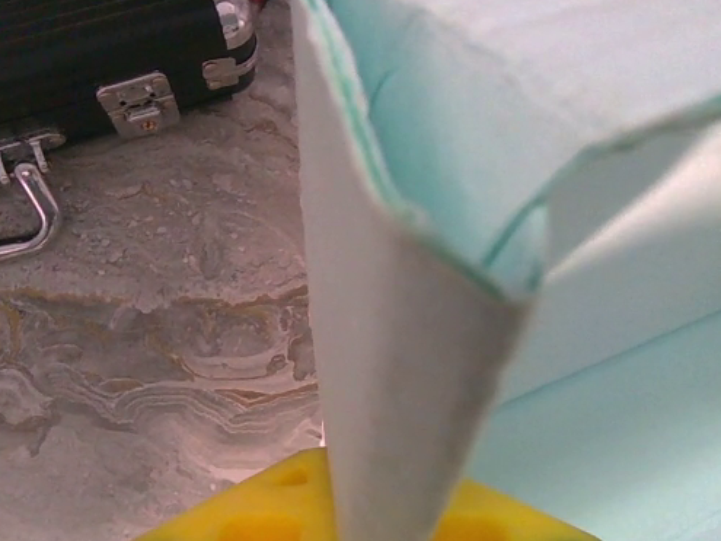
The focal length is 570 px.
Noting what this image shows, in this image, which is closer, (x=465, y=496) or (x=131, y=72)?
(x=465, y=496)

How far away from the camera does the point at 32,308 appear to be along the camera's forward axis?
239 millimetres

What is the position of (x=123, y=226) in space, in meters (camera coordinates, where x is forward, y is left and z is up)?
(0.251, 0.105, 0.019)

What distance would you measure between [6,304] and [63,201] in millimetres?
49

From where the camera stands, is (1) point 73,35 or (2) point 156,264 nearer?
(1) point 73,35

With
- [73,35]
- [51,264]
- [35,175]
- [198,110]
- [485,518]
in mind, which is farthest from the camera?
[198,110]

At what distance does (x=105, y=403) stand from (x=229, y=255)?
8.1 centimetres

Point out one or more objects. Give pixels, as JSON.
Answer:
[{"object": "paper box", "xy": [564, 85]}]

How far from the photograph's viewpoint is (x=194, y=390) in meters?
0.24

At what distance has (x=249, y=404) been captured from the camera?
244 mm

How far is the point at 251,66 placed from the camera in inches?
9.38

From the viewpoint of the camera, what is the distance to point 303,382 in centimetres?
25.0

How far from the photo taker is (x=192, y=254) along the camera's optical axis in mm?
253

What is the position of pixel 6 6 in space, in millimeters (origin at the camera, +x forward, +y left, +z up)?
(196, 124, 92)

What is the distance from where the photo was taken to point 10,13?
0.643 ft

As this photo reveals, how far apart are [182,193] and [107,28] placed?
0.08m

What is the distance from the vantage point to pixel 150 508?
0.756 ft

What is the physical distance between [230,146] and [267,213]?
1.43 inches
